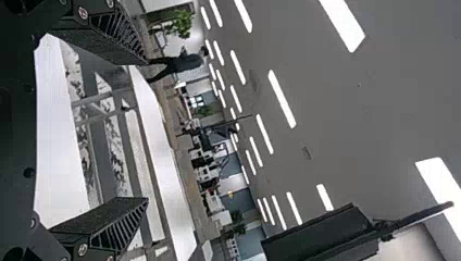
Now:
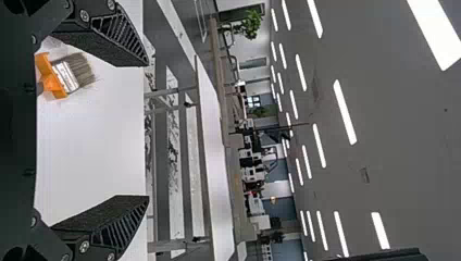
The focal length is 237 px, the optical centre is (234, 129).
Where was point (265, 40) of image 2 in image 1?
[199, 38]
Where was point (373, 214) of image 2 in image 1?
[318, 187]
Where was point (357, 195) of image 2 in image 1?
[303, 172]
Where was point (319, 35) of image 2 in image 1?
[248, 30]
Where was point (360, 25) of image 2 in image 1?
[283, 18]
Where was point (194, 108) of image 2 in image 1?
[133, 112]
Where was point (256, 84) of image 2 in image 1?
[196, 83]
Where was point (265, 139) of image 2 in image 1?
[214, 137]
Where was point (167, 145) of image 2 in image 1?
[110, 156]
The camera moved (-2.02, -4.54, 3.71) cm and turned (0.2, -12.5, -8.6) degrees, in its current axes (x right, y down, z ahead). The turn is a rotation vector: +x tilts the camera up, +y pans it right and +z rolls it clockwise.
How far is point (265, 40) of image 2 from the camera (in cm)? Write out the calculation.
In image 1: (199, 38)
Lens distortion: small
Corrected for the turn = (199, 38) rotated by (-0.2, 12.5, 8.6) degrees = (265, 39)
Parallax in y = 39 − 40 = -1 px, too small to triangulate
Depth ≈ 1050.5 cm
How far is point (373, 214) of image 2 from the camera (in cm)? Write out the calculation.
In image 1: (318, 187)
Lens distortion: small
Corrected for the turn = (318, 187) rotated by (-0.2, 12.5, 8.6) degrees = (371, 211)
Parallax in y = 211 − 214 = -3 px, too small to triangulate
Depth ≈ 379.7 cm
